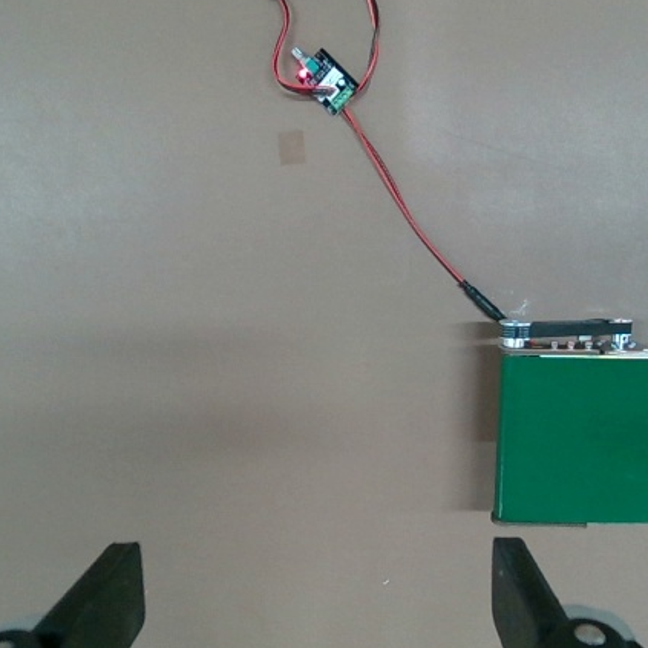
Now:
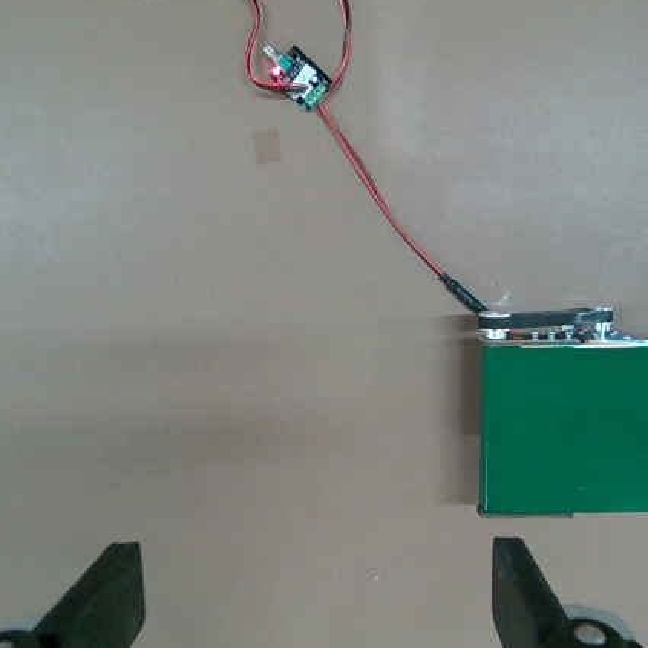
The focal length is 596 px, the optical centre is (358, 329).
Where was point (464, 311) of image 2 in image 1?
[483, 319]
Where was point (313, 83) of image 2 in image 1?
[340, 86]
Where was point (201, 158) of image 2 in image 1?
[225, 158]
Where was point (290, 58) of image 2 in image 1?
[317, 61]
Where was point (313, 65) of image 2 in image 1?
[340, 68]
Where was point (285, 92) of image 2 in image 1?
[312, 95]
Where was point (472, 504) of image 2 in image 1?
[486, 511]
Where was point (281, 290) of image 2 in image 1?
[300, 292]
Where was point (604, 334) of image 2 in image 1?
[622, 346]
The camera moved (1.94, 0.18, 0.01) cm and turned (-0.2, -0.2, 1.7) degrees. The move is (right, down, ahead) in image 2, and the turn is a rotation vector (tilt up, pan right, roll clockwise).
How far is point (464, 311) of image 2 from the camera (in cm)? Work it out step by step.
Same point in image 1: (483, 319)
Lens distortion: small
Without the rotation = (483, 319) rotated by (0.2, 0.2, -1.7) degrees = (485, 313)
Disparity in x = 485 - 464 = 21 px
Pixels from centre = 485 - 358 = 127 px
Depth = (focal length * move right - pixels from centre * move ahead) / disparity = (596 * 1.94 - 127 * 0.01) / 21 = (1156.24 - 1.27) / 21 = 1154.97 / 21 = 55.0 cm
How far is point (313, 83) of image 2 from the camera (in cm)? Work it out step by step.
Same point in image 1: (340, 86)
Lens distortion: small
Without the rotation = (340, 86) rotated by (0.2, 0.2, -1.7) degrees = (335, 84)
Disparity in x = 335 - 313 = 22 px
Pixels from centre = 335 - 358 = -23 px
Depth = (focal length * move right - pixels from centre * move ahead) / disparity = (596 * 1.94 - (-23) * 0.01) / 22 = (1156.24 - (-0.23)) / 22 = 1156.47 / 22 = 52.6 cm
